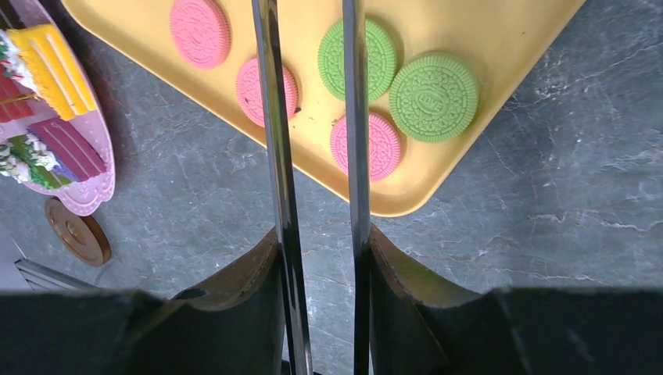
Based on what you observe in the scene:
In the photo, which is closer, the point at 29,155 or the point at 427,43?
the point at 427,43

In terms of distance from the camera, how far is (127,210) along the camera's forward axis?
0.378m

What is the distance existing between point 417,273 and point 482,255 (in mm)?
142

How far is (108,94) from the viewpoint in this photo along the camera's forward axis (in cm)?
29.7

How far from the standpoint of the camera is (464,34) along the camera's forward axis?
15.6 cm

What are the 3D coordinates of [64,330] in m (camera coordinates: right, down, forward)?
(-0.026, 0.014, 0.032)

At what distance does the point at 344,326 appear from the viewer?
11.94 inches

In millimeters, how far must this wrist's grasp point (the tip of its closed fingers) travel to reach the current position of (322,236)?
115

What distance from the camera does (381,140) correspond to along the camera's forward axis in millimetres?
192

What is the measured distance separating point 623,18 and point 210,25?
0.207 m

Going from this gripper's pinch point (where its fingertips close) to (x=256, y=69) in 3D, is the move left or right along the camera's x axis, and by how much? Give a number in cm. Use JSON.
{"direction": "left", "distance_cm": 4.3}

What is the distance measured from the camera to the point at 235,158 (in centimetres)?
26.4

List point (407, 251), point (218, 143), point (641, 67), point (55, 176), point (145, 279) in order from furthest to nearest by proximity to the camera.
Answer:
1. point (145, 279)
2. point (55, 176)
3. point (218, 143)
4. point (407, 251)
5. point (641, 67)

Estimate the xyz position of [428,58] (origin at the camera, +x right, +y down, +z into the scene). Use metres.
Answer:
(0.047, -0.062, 0.161)

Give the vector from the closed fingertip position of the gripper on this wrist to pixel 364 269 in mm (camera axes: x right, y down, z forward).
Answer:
(13, 9, -40)

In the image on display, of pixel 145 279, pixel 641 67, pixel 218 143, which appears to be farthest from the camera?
pixel 145 279

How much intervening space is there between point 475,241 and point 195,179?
0.232 meters

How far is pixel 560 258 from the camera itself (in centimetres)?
18.9

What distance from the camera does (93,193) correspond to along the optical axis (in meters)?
0.370

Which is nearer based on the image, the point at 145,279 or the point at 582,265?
the point at 582,265

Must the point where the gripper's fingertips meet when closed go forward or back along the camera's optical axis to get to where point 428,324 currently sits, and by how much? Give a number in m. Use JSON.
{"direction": "back", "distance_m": 0.103}

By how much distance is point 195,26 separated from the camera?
0.698ft

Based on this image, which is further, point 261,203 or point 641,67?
point 261,203

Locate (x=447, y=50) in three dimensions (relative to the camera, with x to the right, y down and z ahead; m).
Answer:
(0.057, -0.067, 0.162)

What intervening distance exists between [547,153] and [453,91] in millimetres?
57

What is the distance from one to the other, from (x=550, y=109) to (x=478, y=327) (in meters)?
0.159

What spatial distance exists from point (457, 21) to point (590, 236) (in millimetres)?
131
